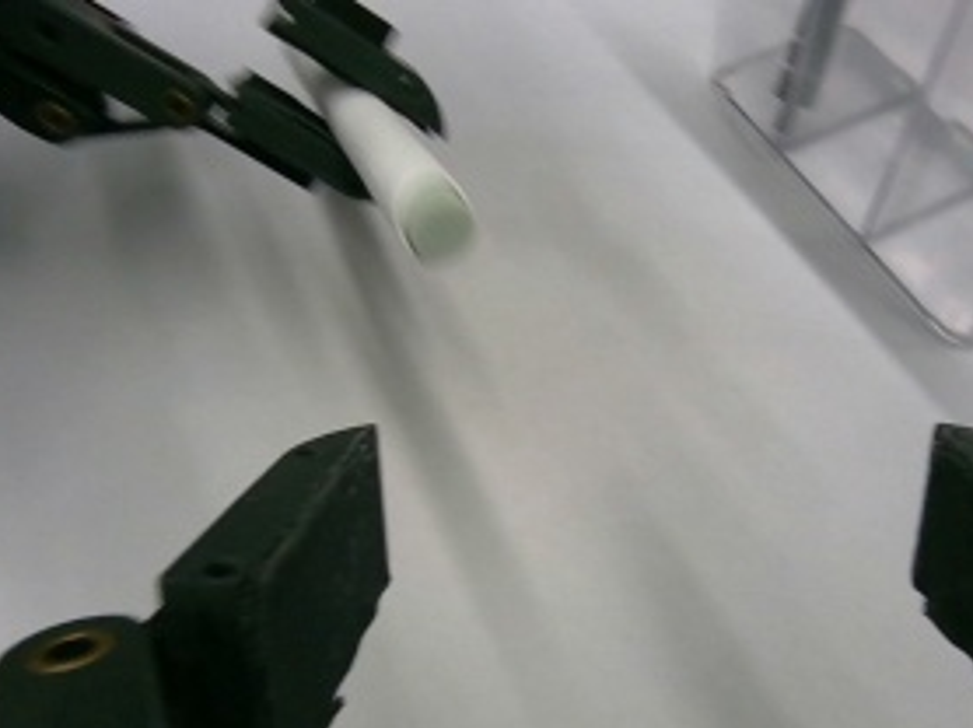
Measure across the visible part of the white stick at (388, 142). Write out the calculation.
Physical span ≈ 1.2 cm
Opposite edges: (357, 166), (411, 127)
Span in pixels = sqrt((411 - 357)^2 + (166 - 127)^2) = 67 px
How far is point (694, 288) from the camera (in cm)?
21.5
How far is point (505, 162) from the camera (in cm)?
24.0
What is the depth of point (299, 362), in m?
0.208
